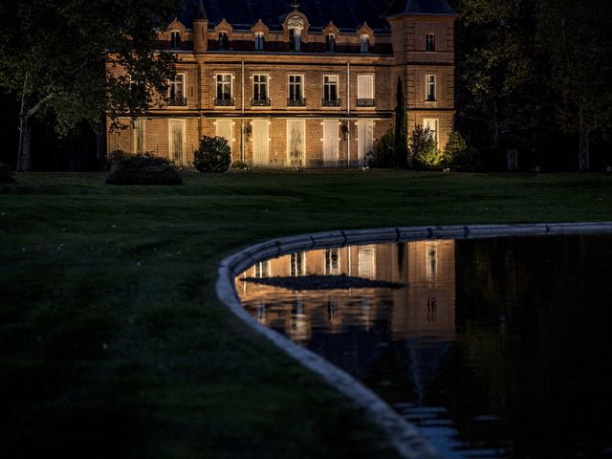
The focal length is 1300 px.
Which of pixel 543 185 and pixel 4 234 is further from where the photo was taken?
pixel 543 185

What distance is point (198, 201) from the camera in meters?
40.4

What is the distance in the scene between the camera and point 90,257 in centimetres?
2236

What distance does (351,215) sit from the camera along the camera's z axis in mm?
37500

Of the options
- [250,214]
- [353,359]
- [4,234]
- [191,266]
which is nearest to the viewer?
[353,359]

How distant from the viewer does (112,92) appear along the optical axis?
54.8 m

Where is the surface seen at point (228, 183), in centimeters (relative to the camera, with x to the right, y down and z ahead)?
(-316, -188, 5250)

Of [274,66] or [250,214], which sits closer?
[250,214]

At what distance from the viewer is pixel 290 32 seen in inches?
3066

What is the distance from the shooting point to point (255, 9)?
259 feet

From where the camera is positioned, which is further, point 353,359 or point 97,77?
point 97,77

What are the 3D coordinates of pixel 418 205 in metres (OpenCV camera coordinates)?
(3.83, -0.83, 44.22)

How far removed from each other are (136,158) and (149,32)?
8784 millimetres

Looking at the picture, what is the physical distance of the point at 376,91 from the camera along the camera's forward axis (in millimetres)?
78750

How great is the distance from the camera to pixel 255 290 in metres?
19.8

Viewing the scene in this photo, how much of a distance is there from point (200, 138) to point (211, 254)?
173 ft

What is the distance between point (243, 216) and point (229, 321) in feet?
69.7

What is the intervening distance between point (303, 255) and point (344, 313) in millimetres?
9005

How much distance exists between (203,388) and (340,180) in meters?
47.7

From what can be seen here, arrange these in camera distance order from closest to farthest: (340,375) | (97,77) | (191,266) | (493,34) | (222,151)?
(340,375)
(191,266)
(97,77)
(222,151)
(493,34)

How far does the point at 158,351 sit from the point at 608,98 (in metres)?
50.8

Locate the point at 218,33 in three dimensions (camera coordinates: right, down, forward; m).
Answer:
(-5.14, -11.48, 76.12)

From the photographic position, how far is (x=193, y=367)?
11562 mm
